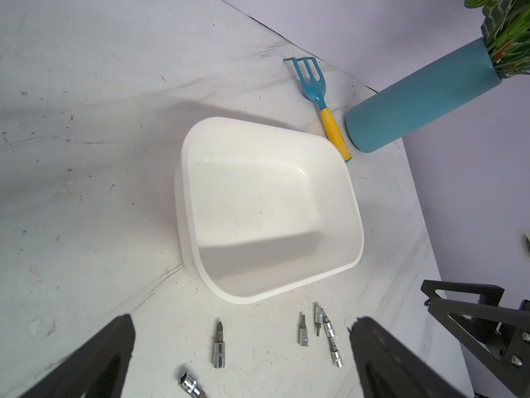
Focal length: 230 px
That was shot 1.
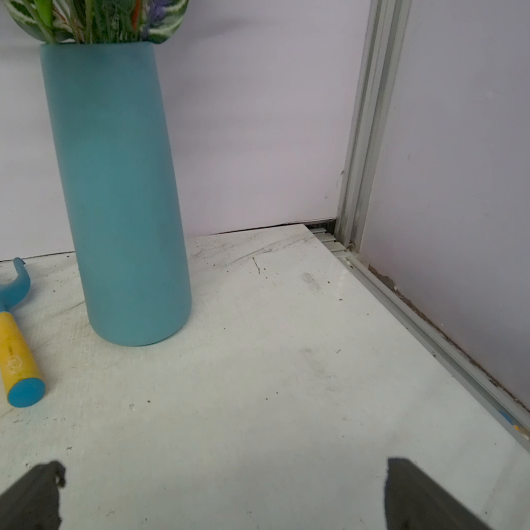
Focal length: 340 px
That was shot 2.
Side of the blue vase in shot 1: right.
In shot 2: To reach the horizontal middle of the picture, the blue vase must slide right.
